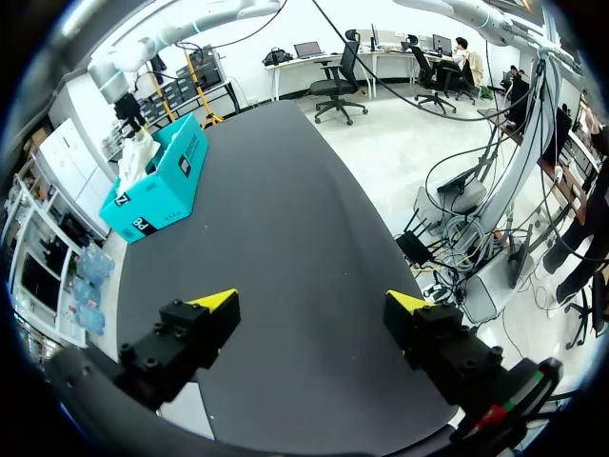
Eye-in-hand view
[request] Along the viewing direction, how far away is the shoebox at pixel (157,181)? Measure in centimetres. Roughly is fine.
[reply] Its depth is about 35 cm.
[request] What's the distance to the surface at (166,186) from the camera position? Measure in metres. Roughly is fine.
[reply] 0.36 m, roughly.
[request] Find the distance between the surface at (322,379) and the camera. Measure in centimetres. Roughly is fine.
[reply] Looks like 22 cm.
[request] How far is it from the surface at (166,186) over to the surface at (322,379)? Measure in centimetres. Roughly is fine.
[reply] Close to 48 cm.
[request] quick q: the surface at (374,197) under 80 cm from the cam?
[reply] No.
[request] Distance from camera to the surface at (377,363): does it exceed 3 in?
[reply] Yes.
